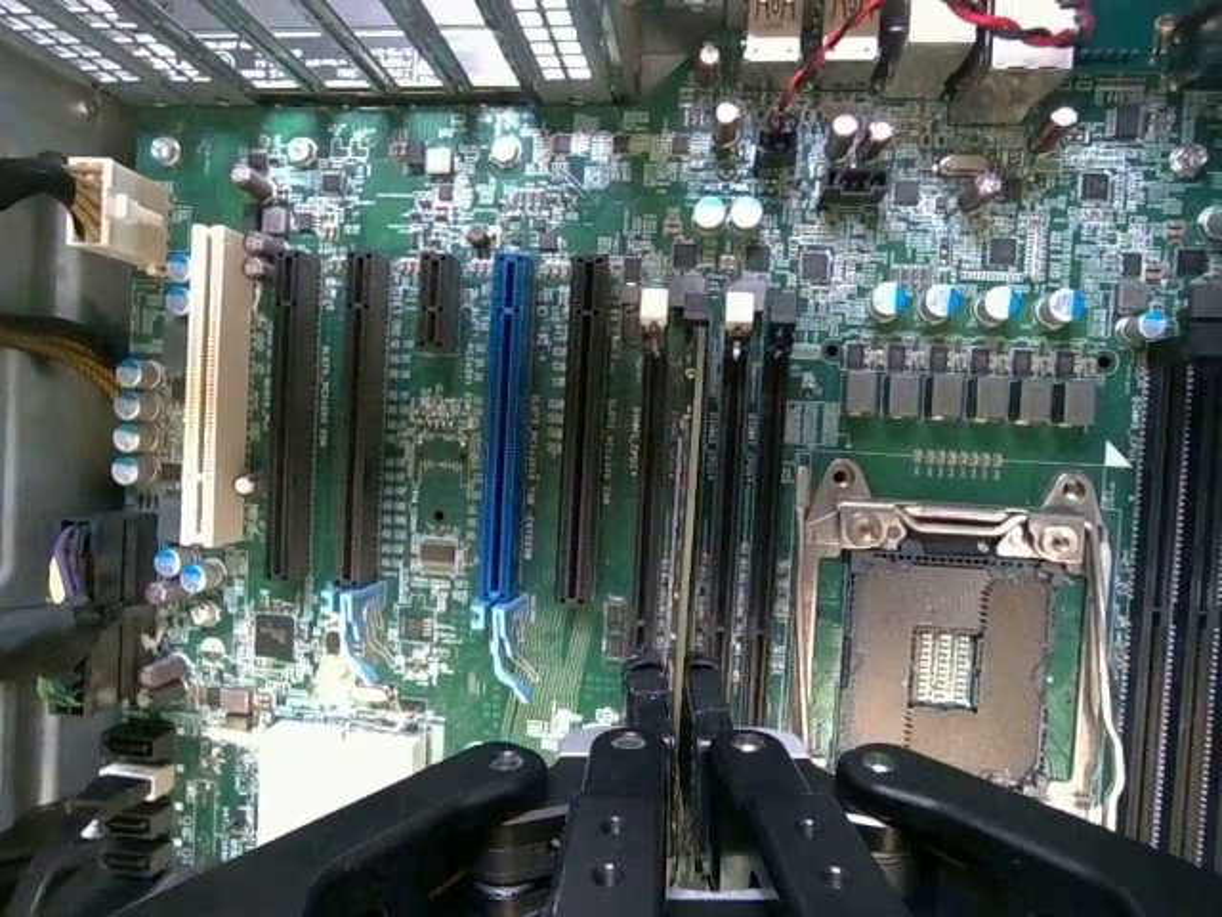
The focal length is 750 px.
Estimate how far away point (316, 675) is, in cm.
21.3
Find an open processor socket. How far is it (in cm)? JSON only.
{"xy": [946, 648], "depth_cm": 18.9}
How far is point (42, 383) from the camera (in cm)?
19.7
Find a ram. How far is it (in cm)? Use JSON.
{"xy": [688, 476], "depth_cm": 19.1}
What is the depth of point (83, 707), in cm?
19.4
